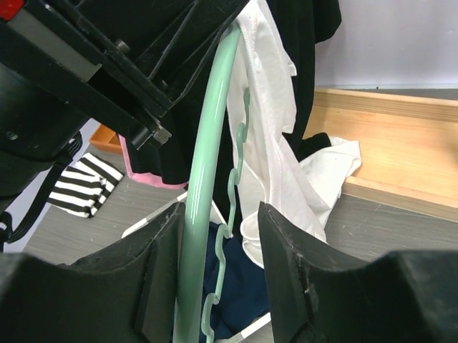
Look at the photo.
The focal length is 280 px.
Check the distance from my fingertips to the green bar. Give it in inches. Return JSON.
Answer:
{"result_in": 2.3}
